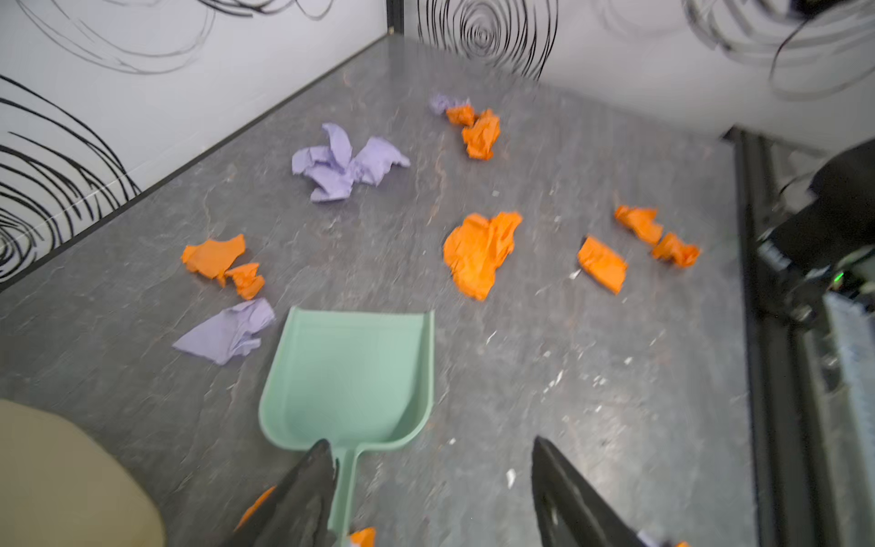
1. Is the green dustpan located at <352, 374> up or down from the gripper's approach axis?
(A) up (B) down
B
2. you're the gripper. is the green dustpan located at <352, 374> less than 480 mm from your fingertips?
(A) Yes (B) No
A
